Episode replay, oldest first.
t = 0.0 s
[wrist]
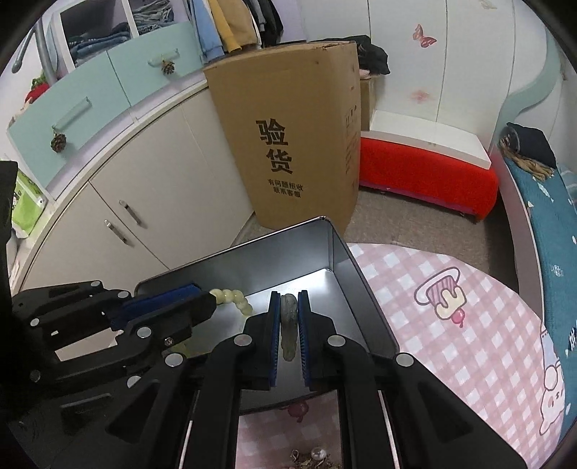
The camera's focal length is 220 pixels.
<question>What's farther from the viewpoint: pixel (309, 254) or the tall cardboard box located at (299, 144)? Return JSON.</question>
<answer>{"estimate": "tall cardboard box located at (299, 144)"}</answer>
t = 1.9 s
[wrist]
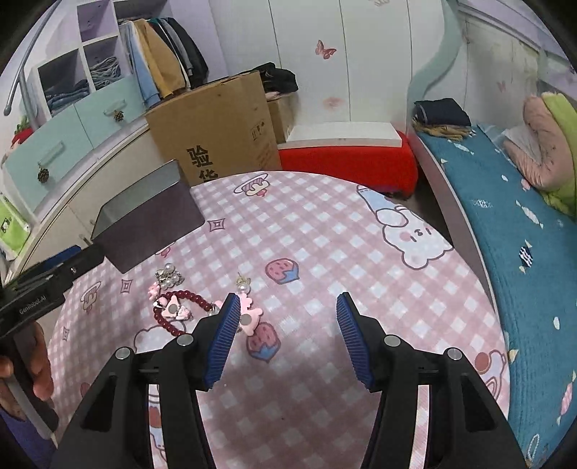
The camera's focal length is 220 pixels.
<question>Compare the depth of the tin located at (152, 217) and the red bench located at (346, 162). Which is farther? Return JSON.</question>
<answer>{"estimate": "red bench"}</answer>
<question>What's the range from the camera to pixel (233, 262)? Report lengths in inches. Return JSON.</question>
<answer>{"estimate_in": 8.5}</answer>
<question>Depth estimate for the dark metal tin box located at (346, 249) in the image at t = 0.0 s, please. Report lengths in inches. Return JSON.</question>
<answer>{"estimate_in": 4.7}</answer>
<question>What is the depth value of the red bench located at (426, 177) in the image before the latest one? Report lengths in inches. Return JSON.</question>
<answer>{"estimate_in": 34.9}</answer>
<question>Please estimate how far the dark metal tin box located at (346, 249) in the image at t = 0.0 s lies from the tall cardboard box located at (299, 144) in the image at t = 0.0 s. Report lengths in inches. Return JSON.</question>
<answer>{"estimate_in": 25.1}</answer>
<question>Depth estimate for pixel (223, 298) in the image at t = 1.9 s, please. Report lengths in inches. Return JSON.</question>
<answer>{"estimate_in": 7.5}</answer>
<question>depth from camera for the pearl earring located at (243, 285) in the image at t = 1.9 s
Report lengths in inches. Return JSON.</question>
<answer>{"estimate_in": 7.7}</answer>
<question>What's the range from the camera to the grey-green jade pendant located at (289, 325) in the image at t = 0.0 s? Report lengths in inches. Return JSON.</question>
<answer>{"estimate_in": 4.5}</answer>
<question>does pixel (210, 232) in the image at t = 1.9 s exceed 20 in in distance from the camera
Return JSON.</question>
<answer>{"estimate": false}</answer>
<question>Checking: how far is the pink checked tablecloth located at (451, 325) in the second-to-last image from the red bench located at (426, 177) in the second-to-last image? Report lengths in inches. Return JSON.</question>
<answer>{"estimate_in": 38.8}</answer>
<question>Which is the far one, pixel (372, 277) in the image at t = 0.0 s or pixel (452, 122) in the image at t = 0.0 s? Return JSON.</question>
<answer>{"estimate": "pixel (452, 122) in the image at t = 0.0 s"}</answer>
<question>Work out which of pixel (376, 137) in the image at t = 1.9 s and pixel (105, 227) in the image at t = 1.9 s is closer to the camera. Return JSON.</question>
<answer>{"estimate": "pixel (105, 227) in the image at t = 1.9 s"}</answer>
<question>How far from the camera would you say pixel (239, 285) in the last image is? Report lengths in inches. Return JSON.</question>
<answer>{"estimate_in": 7.7}</answer>
